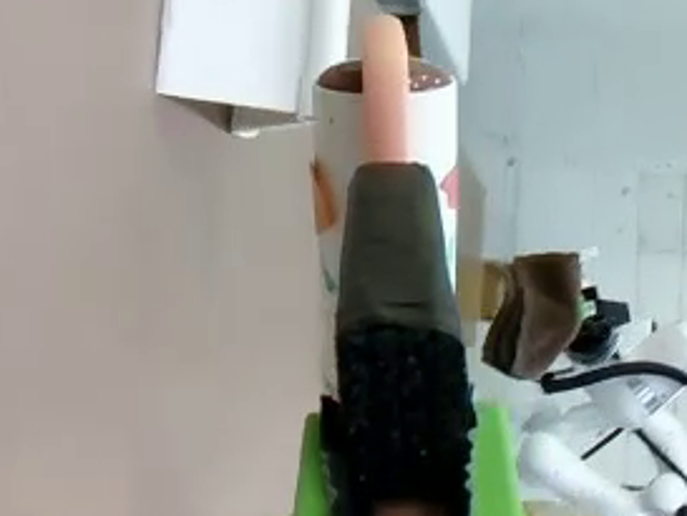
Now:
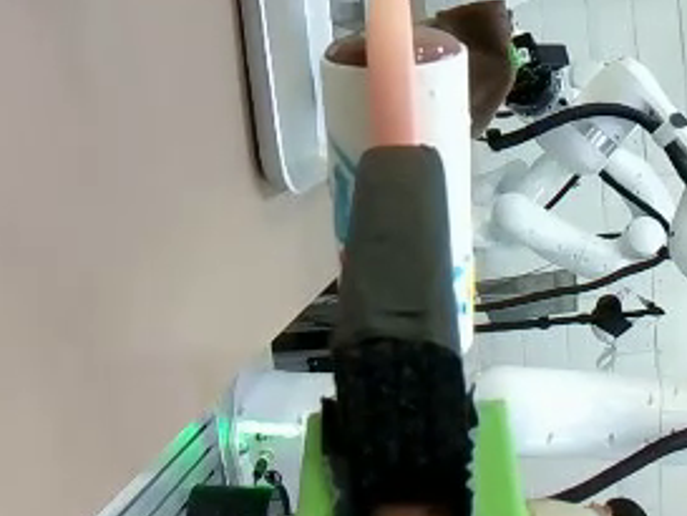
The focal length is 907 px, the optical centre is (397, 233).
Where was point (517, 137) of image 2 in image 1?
[568, 383]
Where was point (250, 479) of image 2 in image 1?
out of view
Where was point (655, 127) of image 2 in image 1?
out of view
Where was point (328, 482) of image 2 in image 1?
on the gripper
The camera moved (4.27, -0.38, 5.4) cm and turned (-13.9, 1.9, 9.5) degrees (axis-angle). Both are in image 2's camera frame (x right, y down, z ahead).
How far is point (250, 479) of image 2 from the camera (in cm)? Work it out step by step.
Same point in image 1: out of view, so can't triangulate
Depth by eye: about 109.4 cm
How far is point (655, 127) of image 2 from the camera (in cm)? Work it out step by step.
Same point in image 1: out of view, so can't triangulate
Depth by eye: about 120.6 cm
